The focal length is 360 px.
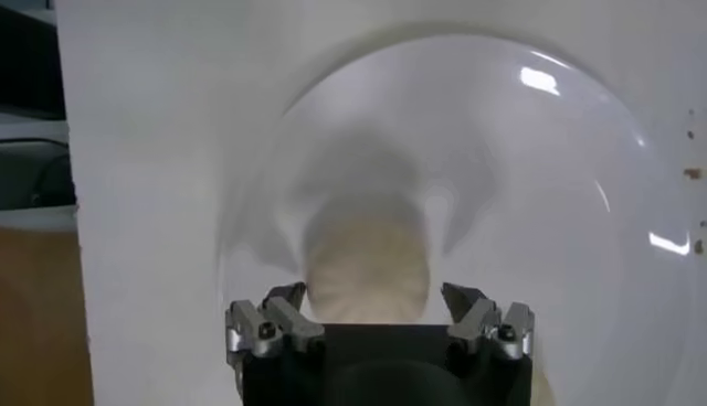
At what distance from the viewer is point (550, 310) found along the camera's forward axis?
10.03 inches

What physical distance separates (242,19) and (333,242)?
0.532 ft

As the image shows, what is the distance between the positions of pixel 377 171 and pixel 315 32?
10.5cm

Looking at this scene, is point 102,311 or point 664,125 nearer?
point 102,311

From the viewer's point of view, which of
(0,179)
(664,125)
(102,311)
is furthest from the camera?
(0,179)

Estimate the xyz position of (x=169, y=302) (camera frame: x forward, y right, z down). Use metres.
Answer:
(0.239, -0.125, 0.065)

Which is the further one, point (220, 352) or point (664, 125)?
point (664, 125)

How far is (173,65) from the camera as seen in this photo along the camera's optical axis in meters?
0.240

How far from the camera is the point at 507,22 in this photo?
0.258 m

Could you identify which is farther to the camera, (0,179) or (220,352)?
(0,179)

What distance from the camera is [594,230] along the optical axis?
9.90 inches

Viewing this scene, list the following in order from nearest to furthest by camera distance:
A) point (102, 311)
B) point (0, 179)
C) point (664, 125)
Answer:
1. point (102, 311)
2. point (664, 125)
3. point (0, 179)

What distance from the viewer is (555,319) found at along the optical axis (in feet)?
0.835

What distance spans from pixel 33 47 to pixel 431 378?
0.803 metres

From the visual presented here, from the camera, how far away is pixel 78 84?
236 millimetres

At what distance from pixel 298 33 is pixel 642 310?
0.999 ft

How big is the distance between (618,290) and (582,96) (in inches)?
5.38

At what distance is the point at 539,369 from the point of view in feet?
0.835

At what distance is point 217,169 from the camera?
242 mm

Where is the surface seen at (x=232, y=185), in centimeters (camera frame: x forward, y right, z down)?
(24.3, -8.4, -1.3)

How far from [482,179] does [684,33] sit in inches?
7.66

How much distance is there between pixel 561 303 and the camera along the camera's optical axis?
0.254 metres

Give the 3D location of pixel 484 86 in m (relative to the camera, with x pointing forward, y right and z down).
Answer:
(0.235, 0.083, -0.077)
